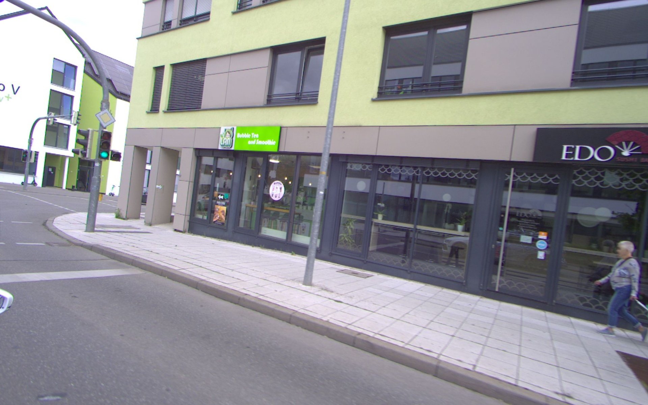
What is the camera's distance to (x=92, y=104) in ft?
120

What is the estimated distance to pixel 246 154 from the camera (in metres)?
11.5

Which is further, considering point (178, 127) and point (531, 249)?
point (178, 127)

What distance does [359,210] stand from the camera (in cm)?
1127

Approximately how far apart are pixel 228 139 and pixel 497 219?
862 centimetres

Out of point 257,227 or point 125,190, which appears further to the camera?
point 125,190

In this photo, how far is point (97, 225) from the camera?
461 inches

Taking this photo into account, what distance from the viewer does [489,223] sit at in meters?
7.41

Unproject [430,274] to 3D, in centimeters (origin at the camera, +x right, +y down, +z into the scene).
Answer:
(252, 147, 801)

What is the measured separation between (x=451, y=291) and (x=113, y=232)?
10.2m

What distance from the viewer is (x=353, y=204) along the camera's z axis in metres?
10.8

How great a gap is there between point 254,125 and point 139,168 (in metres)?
7.36

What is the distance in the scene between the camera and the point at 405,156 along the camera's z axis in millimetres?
8313

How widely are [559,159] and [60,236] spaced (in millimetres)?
12017

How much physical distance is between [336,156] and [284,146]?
1865mm

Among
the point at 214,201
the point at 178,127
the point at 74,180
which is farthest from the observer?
the point at 74,180

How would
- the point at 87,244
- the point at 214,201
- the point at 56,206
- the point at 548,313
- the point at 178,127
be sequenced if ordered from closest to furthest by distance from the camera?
the point at 548,313 < the point at 87,244 < the point at 214,201 < the point at 178,127 < the point at 56,206

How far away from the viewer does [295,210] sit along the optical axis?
34.1ft

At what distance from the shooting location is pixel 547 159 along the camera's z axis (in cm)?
669

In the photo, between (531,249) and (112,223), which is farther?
(112,223)

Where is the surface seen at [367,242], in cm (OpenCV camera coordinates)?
(112, 79, 893)

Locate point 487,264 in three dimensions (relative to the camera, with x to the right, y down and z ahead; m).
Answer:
(3.60, 1.12, 7.39)

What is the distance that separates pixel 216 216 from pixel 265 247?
2.52 m
